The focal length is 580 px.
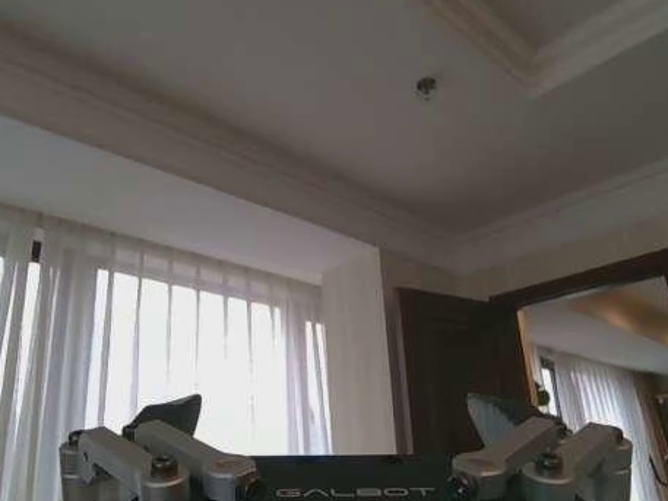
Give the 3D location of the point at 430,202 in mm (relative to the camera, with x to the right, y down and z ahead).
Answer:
(491, -243, 2973)

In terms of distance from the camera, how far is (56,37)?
1.76 meters

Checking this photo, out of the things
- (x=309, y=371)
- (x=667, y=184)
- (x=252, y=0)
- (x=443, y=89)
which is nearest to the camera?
(x=252, y=0)

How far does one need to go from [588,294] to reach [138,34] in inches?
92.03

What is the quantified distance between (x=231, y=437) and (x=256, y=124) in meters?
1.64

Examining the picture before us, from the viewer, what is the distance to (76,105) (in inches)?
74.22

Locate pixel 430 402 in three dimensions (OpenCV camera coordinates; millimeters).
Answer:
(430, 677, 2560)

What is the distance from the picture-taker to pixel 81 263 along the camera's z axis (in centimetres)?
268.2

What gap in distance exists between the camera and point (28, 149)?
1.91 metres

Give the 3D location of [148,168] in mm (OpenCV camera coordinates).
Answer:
(-663, -293, 2051)

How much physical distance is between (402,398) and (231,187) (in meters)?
1.18

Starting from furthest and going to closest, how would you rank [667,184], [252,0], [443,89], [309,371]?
[309,371] → [667,184] → [443,89] → [252,0]

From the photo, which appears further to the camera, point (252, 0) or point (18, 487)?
point (18, 487)

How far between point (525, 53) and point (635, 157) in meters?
0.93

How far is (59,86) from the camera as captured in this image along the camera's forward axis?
1.85 metres

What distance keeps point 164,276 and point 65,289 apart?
1.724ft

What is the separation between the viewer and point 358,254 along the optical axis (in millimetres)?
2924

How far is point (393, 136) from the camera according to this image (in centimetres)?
237.5

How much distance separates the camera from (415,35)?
5.977 feet

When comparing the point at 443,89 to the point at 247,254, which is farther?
the point at 247,254

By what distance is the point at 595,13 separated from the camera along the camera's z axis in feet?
6.33

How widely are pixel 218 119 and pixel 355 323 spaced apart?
1.21 metres

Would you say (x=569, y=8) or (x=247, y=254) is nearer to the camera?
(x=569, y=8)
